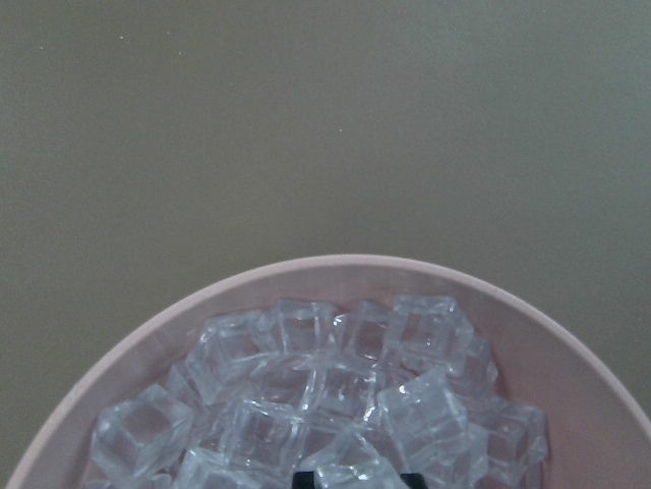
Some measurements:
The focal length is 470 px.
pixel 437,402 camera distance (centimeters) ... 15.7
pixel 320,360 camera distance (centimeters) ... 16.4
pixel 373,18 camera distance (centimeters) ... 27.9
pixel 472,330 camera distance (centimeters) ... 16.4
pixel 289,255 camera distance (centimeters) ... 24.3
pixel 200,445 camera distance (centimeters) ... 15.3
